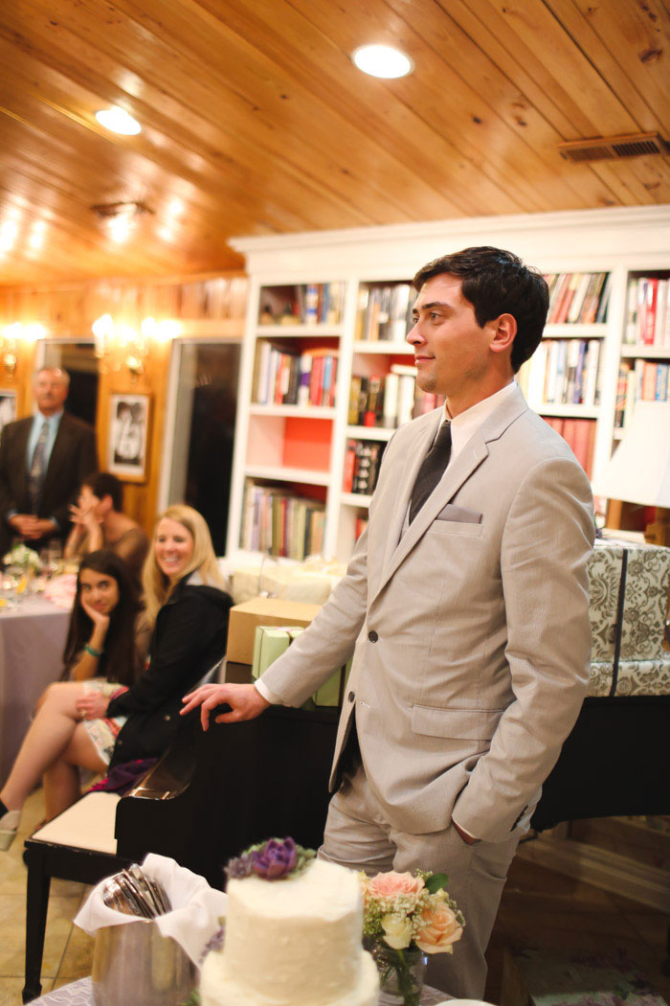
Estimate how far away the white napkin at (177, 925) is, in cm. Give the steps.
Opposite edges: (93, 889), (219, 927)
Physical size ≈ 15.6 cm
Size in pixels = √((219 - 93)² + (927 - 889)²) = 132 px
Focal length ≈ 790 px
Distance = focal length · physical size / size in pixels = 790 · 15.6 / 132 = 93.4 cm
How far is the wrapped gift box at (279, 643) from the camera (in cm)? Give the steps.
Opposite edges: (254, 640), (344, 688)
Physical size ≈ 24.3 cm
Size in pixels = √((344 - 254)² + (688 - 640)²) = 102 px
Distance = focal length · physical size / size in pixels = 790 · 24.3 / 102 = 188.2 cm
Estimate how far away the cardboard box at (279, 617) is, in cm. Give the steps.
Opposite edges: (230, 662), (316, 604)
Physical size ≈ 26.7 cm
Size in pixels = √((316 - 230)² + (662 - 604)²) = 104 px
Distance = focal length · physical size / size in pixels = 790 · 26.7 / 104 = 202.8 cm
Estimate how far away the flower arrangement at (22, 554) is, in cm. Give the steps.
Opposite edges: (2, 561), (42, 563)
Physical size ≈ 18.9 cm
Size in pixels = √((42 - 2)² + (563 - 561)²) = 40 px
Distance = focal length · physical size / size in pixels = 790 · 18.9 / 40 = 373.3 cm
